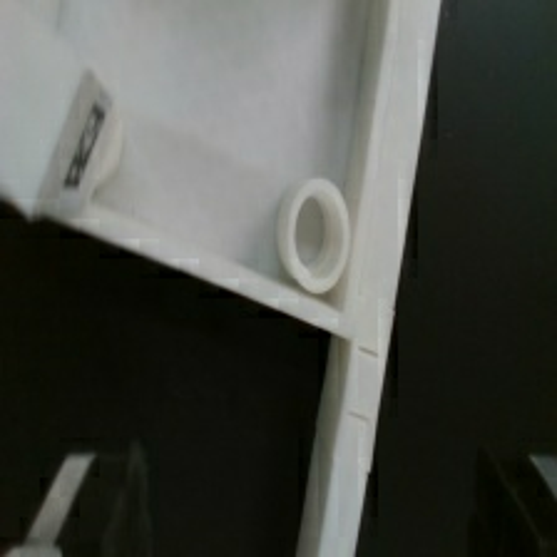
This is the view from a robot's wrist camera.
closer to camera (the spot at pixel (187, 292) vs the spot at pixel (503, 195)): The spot at pixel (187, 292)
estimated depth of the spot at pixel (503, 123): 24.5cm
the spot at pixel (501, 33) z-depth: 24.1cm
range delta the spot at pixel (414, 406) minus the spot at pixel (133, 394): 3.4cm
